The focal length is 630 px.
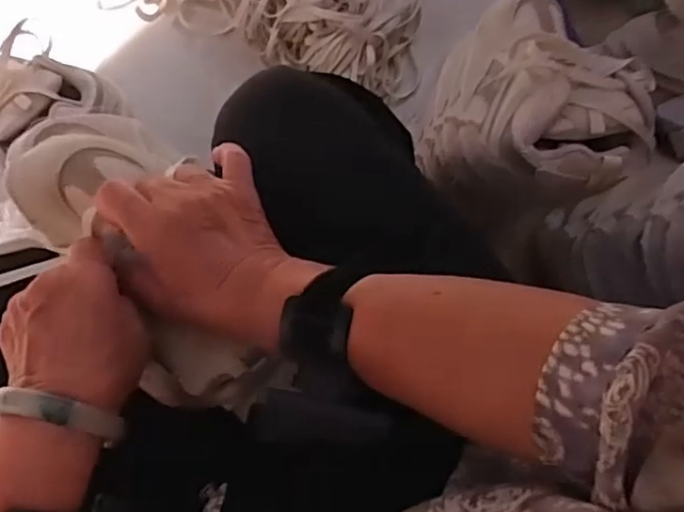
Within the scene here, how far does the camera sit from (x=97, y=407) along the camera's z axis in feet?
0.984

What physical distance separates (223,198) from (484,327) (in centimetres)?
16.8

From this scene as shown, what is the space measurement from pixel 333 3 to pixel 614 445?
659 mm

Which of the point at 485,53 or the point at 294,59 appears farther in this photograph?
the point at 294,59

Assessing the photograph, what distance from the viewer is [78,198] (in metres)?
0.369

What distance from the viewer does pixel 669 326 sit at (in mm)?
209

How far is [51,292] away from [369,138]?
9.86 inches

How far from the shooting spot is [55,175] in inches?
14.21

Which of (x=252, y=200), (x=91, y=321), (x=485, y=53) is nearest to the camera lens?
(x=91, y=321)

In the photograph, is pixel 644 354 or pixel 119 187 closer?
pixel 644 354

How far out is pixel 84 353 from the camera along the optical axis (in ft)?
1.003

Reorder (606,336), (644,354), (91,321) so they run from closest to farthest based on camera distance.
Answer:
(644,354) < (606,336) < (91,321)

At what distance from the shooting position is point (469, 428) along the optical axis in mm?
267

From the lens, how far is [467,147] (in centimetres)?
53.4

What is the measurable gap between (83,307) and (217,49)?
61.0cm

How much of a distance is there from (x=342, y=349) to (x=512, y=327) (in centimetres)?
8.1

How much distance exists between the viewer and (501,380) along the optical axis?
0.806 ft

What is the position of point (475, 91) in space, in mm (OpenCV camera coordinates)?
(115, -141, 555)

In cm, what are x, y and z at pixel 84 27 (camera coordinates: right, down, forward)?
(-34.5, -30.5, 84.3)

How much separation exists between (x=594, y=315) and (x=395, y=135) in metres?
0.266

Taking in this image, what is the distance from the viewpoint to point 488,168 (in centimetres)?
52.5

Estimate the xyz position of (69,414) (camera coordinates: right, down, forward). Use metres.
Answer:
(-0.127, 0.074, 0.286)

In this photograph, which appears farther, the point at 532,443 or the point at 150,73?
the point at 150,73
